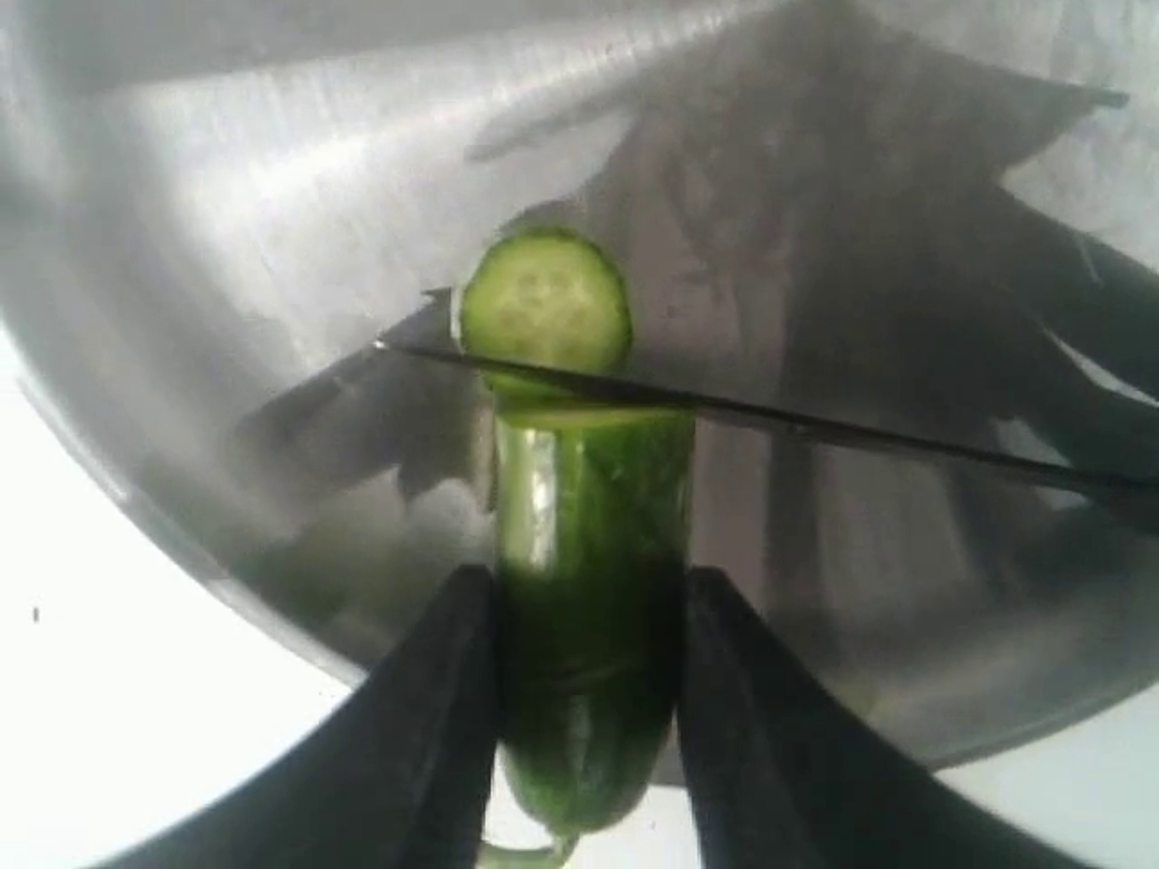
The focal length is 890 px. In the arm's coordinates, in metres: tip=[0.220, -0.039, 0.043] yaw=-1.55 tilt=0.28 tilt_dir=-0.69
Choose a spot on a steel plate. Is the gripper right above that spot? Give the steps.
Steel plate: pixel (220, 201)
Going straight down, the gripper lands at: (588, 631)
Gap right in the image: about -0.048 m
Gap up in the image: about 0.057 m
Image right, in the arm's axes = (cos(yaw), sin(yaw)) = (cos(-1.55), sin(-1.55)) = (0.021, -1.000)
Image up, in the arm's axes = (-sin(yaw), cos(yaw)) = (1.000, 0.021)
Move = gap right * image right + gap up * image up = -0.048 * (0.021, -1.000) + 0.057 * (1.000, 0.021) = (0.056, 0.049) m
Goal = tip + move = (0.220, -0.039) + (0.056, 0.049) = (0.276, 0.010) m
Distance to move = sqrt(0.056^2 + 0.049^2) = 0.074 m
Lined up (within 0.02 m)? 0.074 >= 0.02, so no
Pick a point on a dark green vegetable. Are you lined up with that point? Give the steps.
Dark green vegetable: pixel (589, 618)
Going straight down, the gripper lands at: (588, 631)
Gap right in the image: about -0.003 m
Gap up in the image: about 0.009 m
Image right, in the arm's axes = (cos(yaw), sin(yaw)) = (cos(-1.55), sin(-1.55)) = (0.021, -1.000)
Image up, in the arm's axes = (-sin(yaw), cos(yaw)) = (1.000, 0.021)
Move = gap right * image right + gap up * image up = -0.003 * (0.021, -1.000) + 0.009 * (1.000, 0.021) = (0.009, 0.003) m
Goal = tip + move = (0.220, -0.039) + (0.009, 0.003) = (0.229, -0.036) m
Distance to move = sqrt(0.009^2 + 0.003^2) = 0.009 m
Lined up (within 0.02 m)? 0.009 < 0.02, so yes
